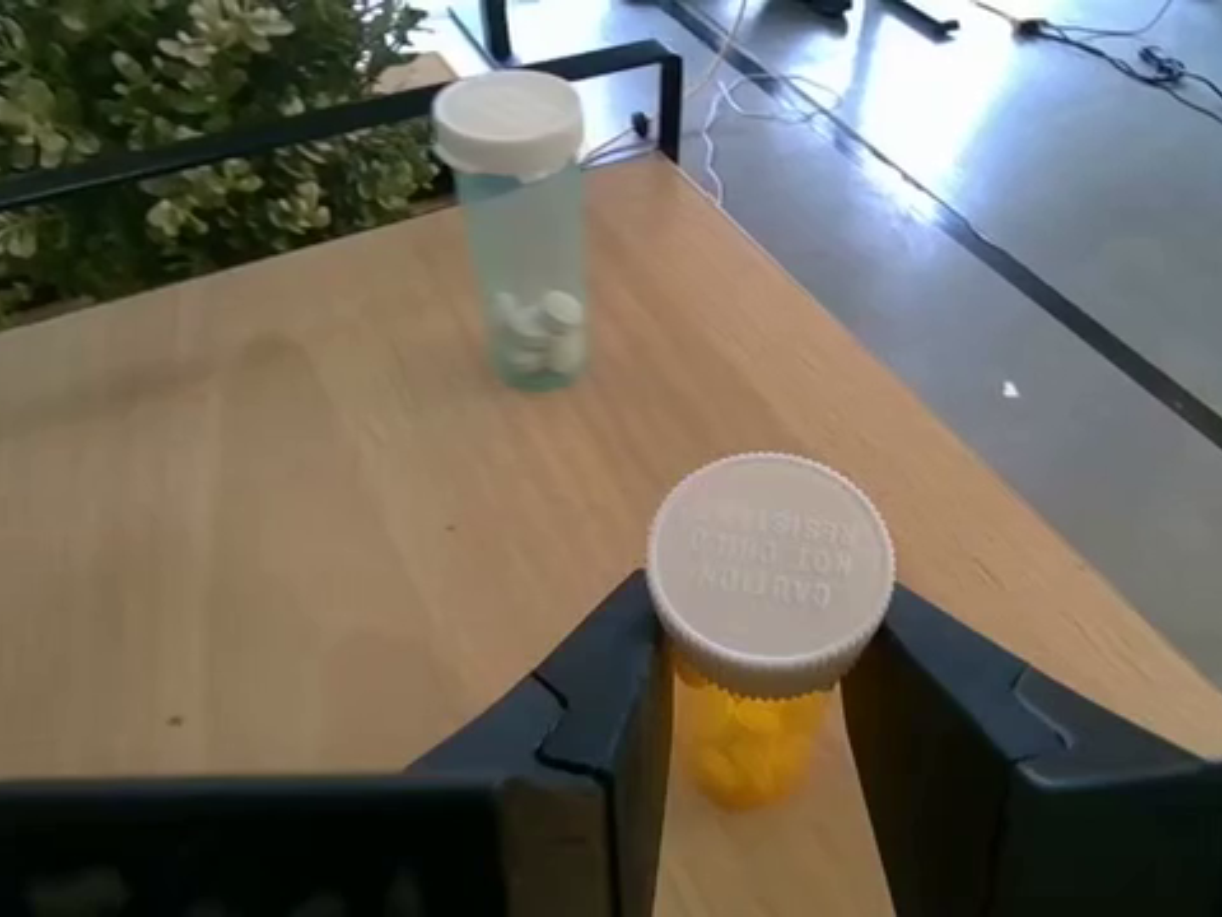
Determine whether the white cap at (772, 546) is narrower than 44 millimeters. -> yes
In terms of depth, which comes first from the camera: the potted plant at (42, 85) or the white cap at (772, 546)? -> white cap
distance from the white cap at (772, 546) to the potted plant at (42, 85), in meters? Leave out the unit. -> 0.255
